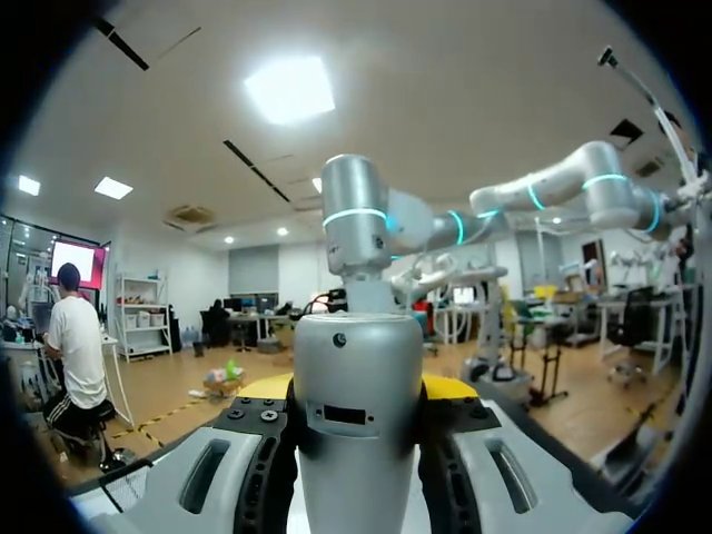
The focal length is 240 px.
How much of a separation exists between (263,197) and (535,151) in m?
3.855

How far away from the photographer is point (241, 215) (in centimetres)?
373.3

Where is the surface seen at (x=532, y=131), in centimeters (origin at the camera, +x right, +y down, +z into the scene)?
(184.4, -155.4, 168.7)

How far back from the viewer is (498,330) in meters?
1.846

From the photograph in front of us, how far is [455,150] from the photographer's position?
233.0 centimetres

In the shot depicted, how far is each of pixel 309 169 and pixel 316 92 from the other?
1.315 meters

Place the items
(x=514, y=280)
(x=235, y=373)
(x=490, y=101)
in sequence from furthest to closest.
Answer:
(x=514, y=280)
(x=235, y=373)
(x=490, y=101)

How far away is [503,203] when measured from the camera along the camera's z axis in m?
0.549

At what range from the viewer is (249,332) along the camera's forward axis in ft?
15.629

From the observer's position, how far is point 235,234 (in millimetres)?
4442

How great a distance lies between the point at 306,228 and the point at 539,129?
14.343 feet

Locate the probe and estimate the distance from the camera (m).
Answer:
[358, 389], 0.069 m

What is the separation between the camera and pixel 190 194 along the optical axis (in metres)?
2.624

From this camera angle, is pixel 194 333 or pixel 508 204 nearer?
pixel 508 204

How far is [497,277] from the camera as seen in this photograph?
172.8 cm

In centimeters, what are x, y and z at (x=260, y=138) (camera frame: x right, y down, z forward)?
(-101.7, -138.2, 193.2)

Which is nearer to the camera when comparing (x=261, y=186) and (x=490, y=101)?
(x=490, y=101)

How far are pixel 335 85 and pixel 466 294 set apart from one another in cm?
416.7
